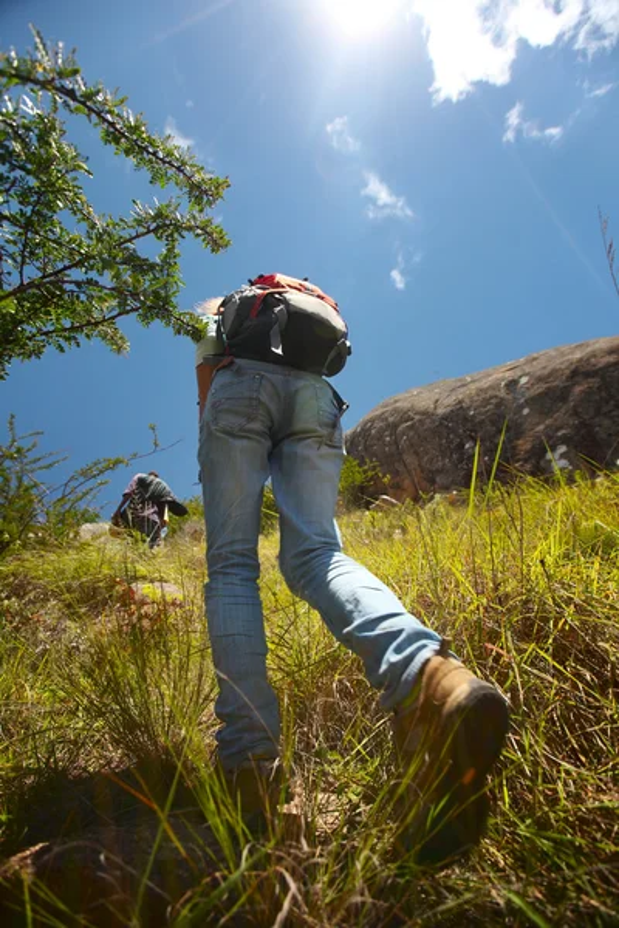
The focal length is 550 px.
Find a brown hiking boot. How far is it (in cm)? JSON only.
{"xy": [448, 757], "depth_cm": 75.3}
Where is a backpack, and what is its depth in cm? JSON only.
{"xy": [285, 325], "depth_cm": 123.8}
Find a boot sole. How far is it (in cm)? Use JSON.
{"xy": [465, 777], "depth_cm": 74.5}
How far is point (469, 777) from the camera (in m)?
0.74
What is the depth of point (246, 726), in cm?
93.1
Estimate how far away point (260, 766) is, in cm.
89.6
